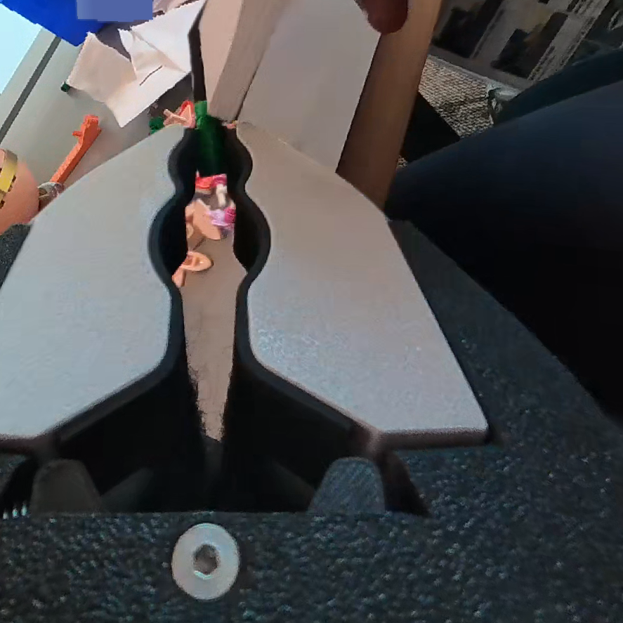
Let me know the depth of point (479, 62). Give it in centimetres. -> 69.3 centimetres
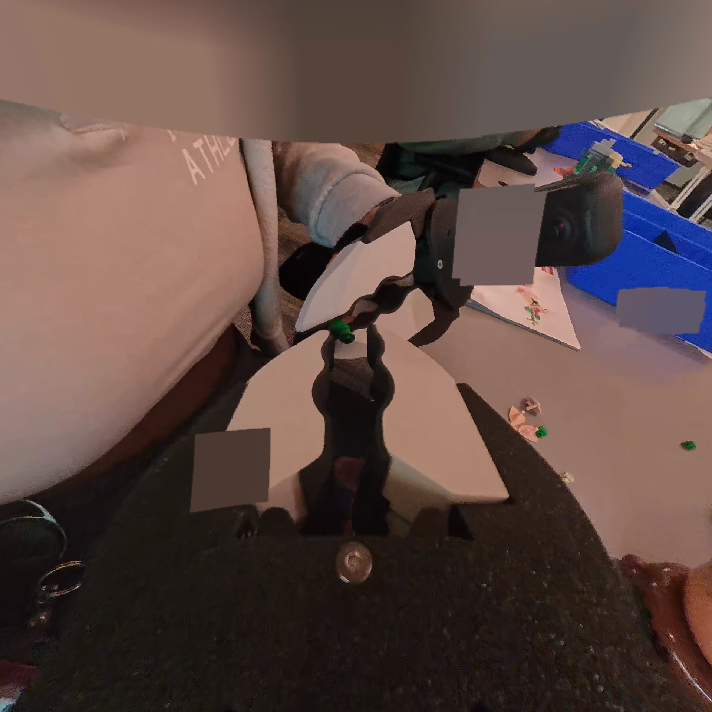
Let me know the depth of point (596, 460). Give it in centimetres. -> 28.2 centimetres
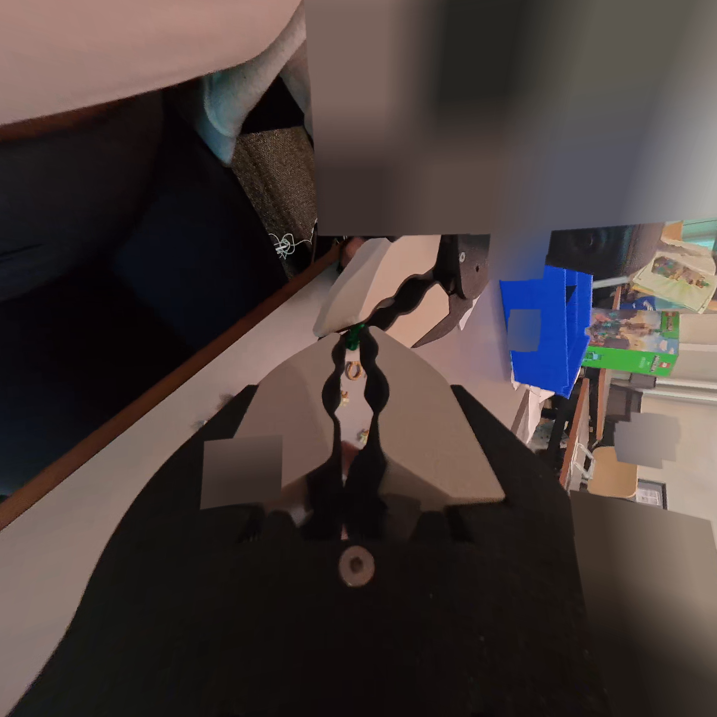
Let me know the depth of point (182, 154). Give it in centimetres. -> 26.6 centimetres
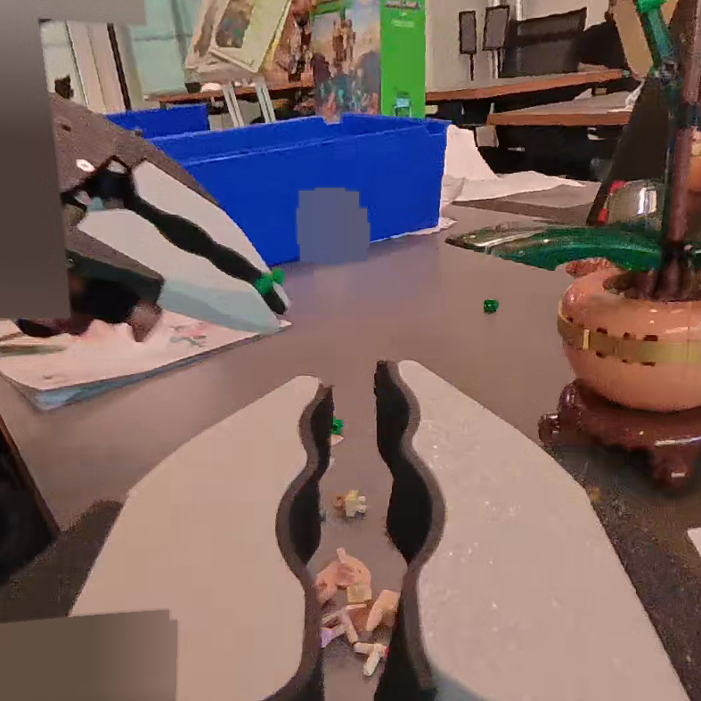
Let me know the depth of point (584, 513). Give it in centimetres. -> 8.9 centimetres
